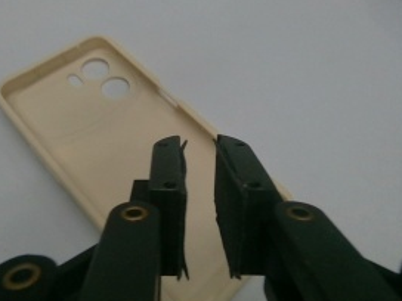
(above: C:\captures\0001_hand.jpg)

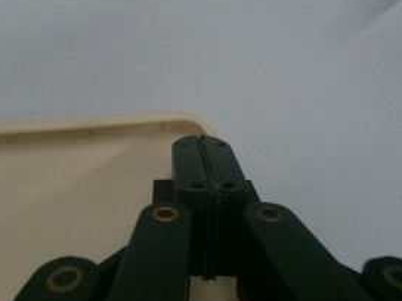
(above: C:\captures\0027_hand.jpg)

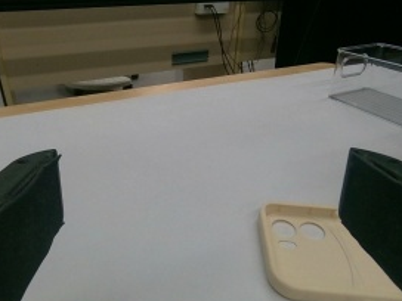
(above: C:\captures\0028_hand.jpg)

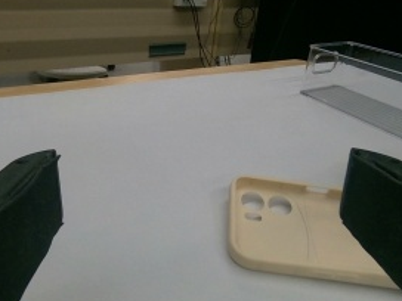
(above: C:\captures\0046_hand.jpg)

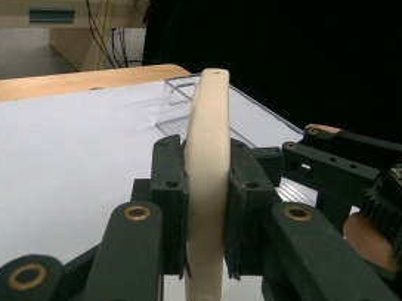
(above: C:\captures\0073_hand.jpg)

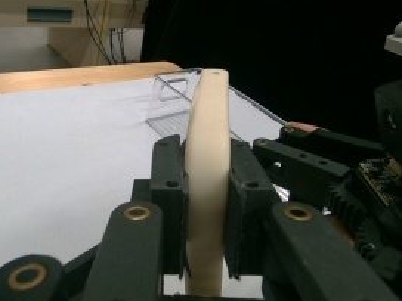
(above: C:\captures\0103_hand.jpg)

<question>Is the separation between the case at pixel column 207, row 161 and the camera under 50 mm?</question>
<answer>nope</answer>
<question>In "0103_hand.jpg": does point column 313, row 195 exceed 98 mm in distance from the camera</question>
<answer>yep</answer>
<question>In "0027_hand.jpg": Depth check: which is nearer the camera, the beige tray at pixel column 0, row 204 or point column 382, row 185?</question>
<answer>the beige tray at pixel column 0, row 204</answer>
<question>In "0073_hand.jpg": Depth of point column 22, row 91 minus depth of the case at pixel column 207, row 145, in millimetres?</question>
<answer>364 mm</answer>
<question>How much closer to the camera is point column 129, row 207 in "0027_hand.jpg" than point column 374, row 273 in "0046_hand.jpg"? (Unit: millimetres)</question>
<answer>105 mm</answer>
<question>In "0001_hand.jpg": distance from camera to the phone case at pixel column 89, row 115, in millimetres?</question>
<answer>181 mm</answer>
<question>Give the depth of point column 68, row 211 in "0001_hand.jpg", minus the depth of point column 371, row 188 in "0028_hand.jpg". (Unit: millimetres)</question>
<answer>62 mm</answer>
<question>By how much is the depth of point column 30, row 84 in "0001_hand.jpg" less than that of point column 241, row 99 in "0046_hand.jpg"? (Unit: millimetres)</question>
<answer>283 mm</answer>
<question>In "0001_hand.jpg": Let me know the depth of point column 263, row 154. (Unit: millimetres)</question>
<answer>184 mm</answer>
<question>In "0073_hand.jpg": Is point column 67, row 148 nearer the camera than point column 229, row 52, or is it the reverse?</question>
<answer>point column 67, row 148</answer>
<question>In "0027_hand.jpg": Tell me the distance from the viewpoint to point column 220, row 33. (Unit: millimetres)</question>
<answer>149 mm</answer>
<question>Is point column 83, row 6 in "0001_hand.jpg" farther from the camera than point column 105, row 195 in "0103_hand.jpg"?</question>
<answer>nope</answer>
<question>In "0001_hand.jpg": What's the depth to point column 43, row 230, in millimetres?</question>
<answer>143 mm</answer>
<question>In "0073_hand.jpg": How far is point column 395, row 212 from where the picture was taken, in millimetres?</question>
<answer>152 mm</answer>
